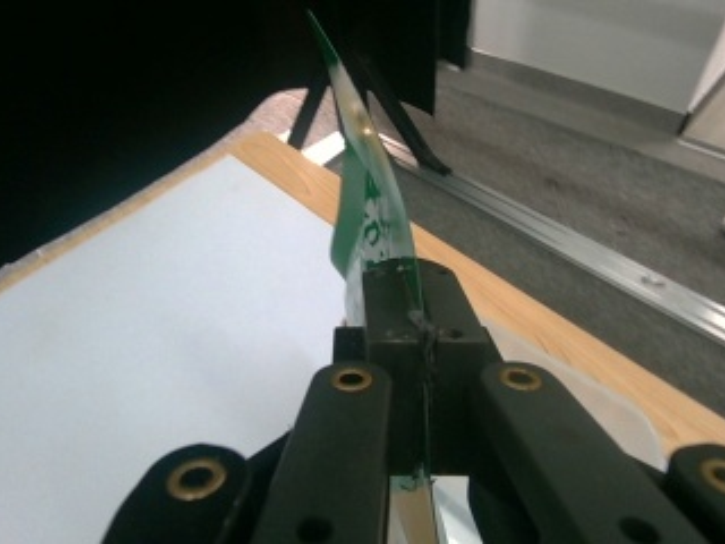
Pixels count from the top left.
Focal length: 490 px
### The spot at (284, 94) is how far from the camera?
~181.3 cm

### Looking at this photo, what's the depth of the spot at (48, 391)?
~38.1 cm

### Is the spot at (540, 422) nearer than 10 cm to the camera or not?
Yep

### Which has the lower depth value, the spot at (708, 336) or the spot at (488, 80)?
The spot at (708, 336)

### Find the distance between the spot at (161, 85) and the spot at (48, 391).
~93.7 cm

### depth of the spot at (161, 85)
~112.7 cm

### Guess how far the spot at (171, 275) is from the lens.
~44.2 cm

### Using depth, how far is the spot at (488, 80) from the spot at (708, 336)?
~108.7 cm

